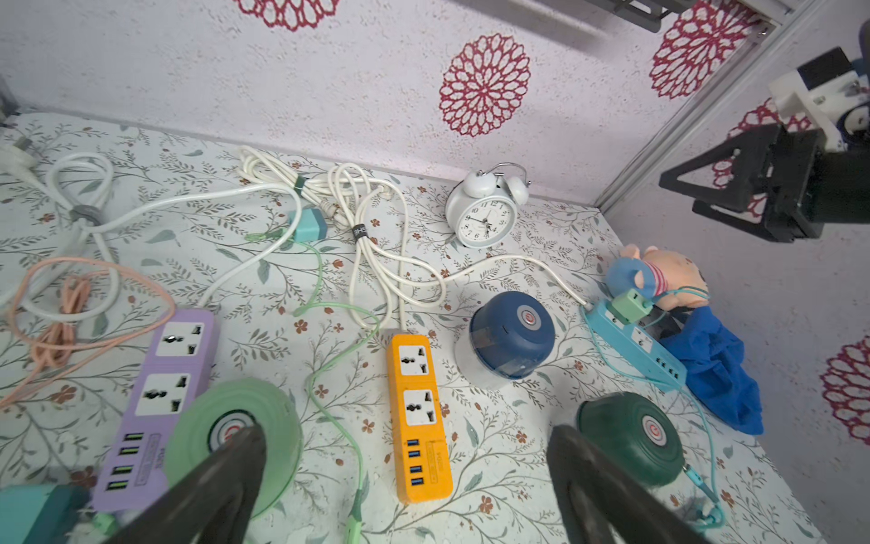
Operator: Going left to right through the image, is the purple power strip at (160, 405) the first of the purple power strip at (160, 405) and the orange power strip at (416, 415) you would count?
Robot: Yes.
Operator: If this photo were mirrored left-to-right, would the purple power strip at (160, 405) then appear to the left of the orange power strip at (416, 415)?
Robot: No.
